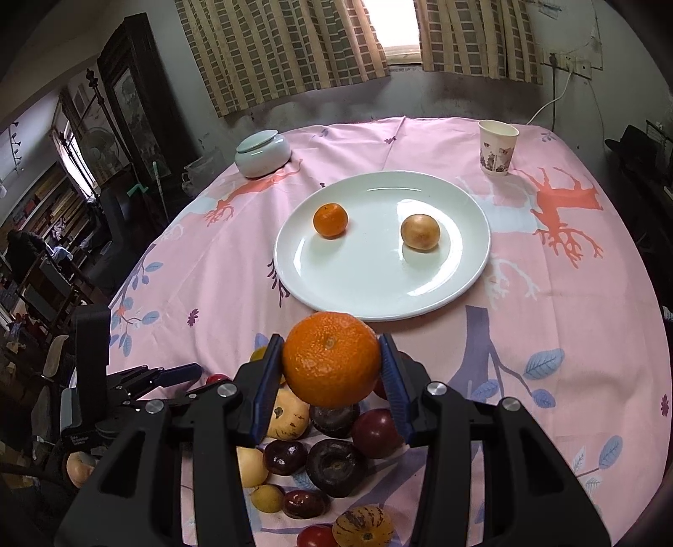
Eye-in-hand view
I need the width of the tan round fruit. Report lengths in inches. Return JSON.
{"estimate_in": 1.8}
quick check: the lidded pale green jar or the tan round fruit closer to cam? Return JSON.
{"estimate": "tan round fruit"}
